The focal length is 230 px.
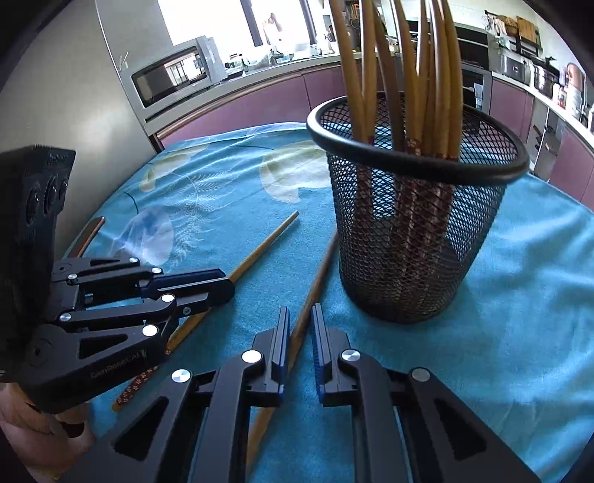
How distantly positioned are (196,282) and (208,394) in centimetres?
8.2

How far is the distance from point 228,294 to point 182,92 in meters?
0.926

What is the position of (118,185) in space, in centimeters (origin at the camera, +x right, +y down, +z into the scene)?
(-44.6, -17.8, 41.6)

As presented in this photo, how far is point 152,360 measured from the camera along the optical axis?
0.266 ft

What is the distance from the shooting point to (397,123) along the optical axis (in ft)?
0.302

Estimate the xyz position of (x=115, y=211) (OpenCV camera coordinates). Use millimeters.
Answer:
(-339, -84, 315)

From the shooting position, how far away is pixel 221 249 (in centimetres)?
18.4

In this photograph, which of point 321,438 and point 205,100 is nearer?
point 321,438

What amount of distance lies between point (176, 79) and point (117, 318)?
96.1 centimetres

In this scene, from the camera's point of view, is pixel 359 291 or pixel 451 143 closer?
pixel 451 143

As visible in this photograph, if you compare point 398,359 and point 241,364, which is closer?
point 241,364

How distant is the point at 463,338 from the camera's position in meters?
0.097

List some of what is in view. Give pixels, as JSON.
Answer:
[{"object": "cup", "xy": [408, 242]}, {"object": "microwave", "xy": [175, 74]}]

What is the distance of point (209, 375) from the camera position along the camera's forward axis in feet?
0.234

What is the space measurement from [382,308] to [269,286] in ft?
0.245

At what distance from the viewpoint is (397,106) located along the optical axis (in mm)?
89

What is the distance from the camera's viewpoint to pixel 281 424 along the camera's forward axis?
0.094m

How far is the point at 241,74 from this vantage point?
89.2 centimetres
